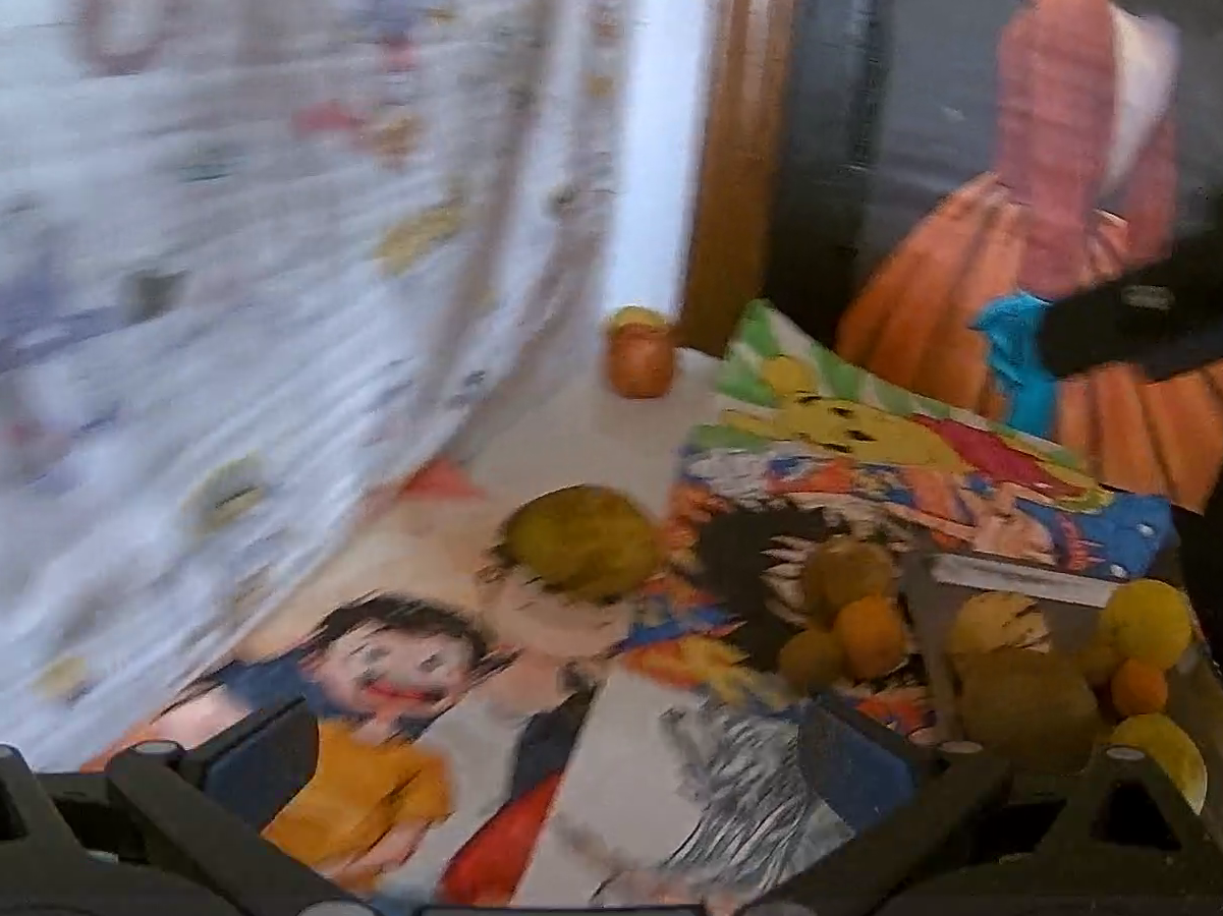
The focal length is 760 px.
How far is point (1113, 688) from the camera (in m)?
0.30
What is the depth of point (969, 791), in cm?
7.8
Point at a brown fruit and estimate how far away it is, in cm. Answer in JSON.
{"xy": [848, 572], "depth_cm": 33.5}
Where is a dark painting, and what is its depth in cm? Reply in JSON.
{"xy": [1093, 119], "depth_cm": 62.8}
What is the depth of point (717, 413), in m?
0.60
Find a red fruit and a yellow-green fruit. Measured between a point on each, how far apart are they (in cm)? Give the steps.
Red fruit: at (642, 363), depth ≈ 59.8 cm
Yellow-green fruit: at (584, 541), depth ≈ 33.6 cm
Gap across the image ≈ 14.6 cm
Depth gap = 59.8 - 33.6 = 26.2 cm
Distance = sqrt(gap across the image^2 + depth gap^2) = sqrt(14.6^2 + 26.2^2) = 30.0 cm
